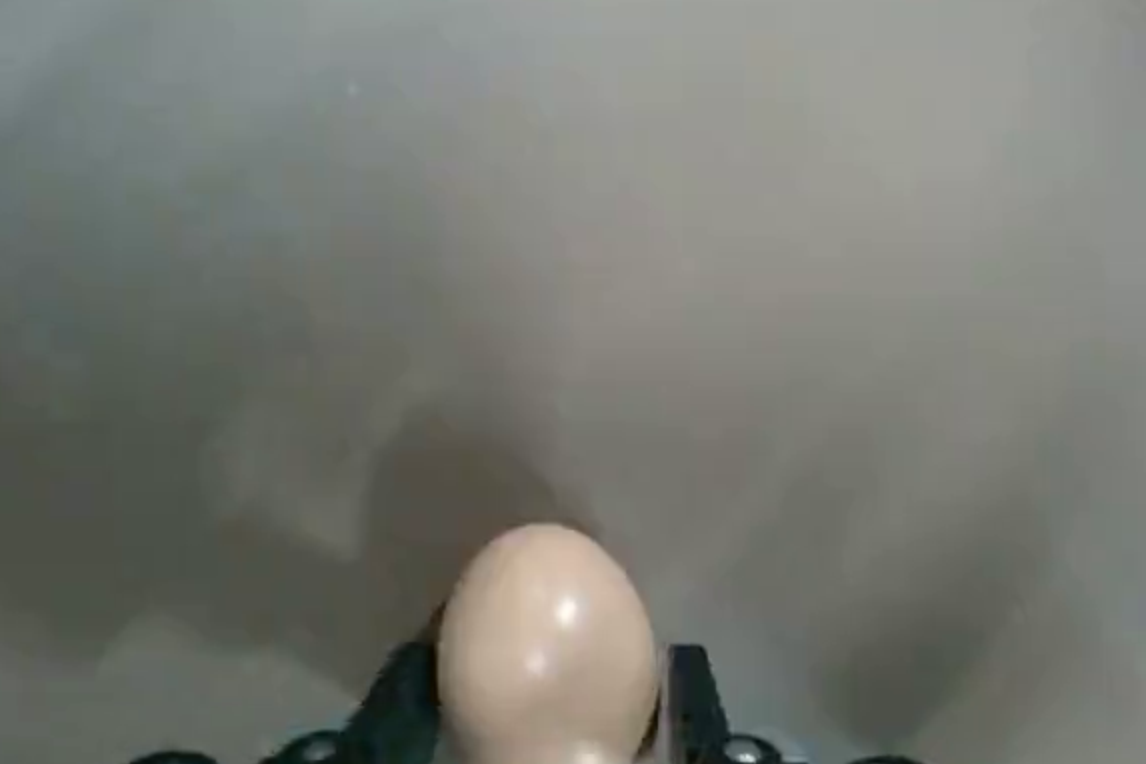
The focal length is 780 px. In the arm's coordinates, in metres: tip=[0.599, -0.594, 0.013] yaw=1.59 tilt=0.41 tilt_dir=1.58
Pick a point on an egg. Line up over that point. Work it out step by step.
Egg: pixel (547, 647)
Spot straight below the gripper: (556, 680)
Offset right in the picture ≈ -0.009 m
Offset up in the picture ≈ 0.015 m
Picture right, in the arm's axes = (cos(yaw), sin(yaw)) = (cos(1.59), sin(1.59)) = (-0.019, 1.000)
Picture up, in the arm's axes = (-sin(yaw), cos(yaw)) = (-1.000, -0.019)
Move = offset right * picture right + offset up * picture up = -0.009 * (-0.019, 1.000) + 0.015 * (-1.000, -0.019) = (-0.015, -0.009) m
Target = tip + move = (0.599, -0.594) + (-0.015, -0.009) = (0.584, -0.603) m
Length of the move = sqrt((-0.015)^2 + (-0.009)^2) = 0.017 m
Lined up already (within 0.02 m)? 0.017 < 0.02, so yes
